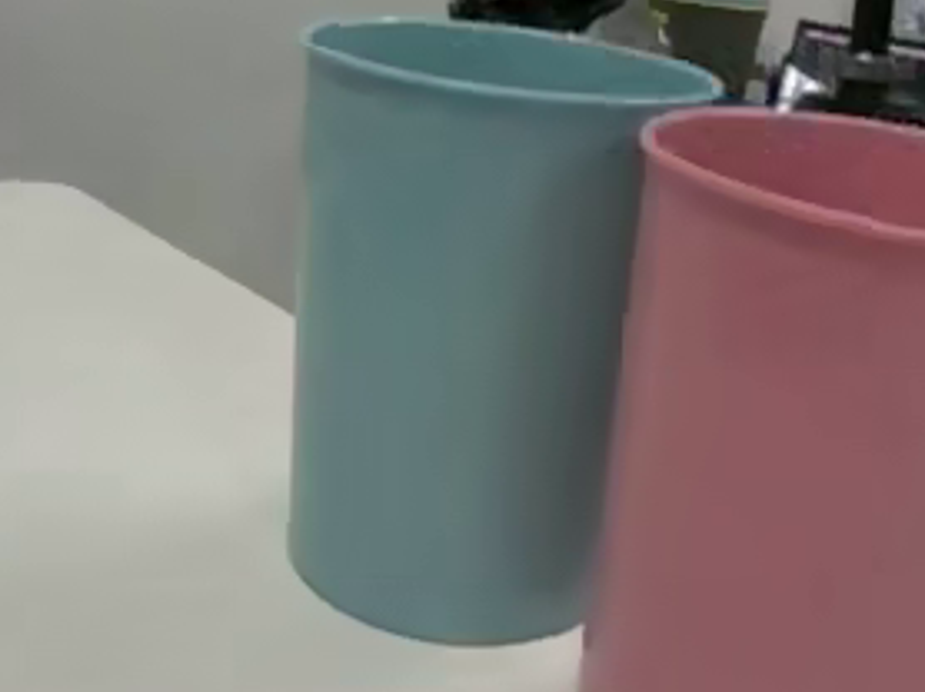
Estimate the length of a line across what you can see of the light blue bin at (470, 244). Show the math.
Real size ≈ 26.4 cm
Edge pixels: (460, 639), (515, 32)
Apparent size = sqrt((515 - 460)^2 + (639 - 32)^2) = 609 px
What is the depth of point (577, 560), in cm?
52.9
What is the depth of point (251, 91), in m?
1.740
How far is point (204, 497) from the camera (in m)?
0.604
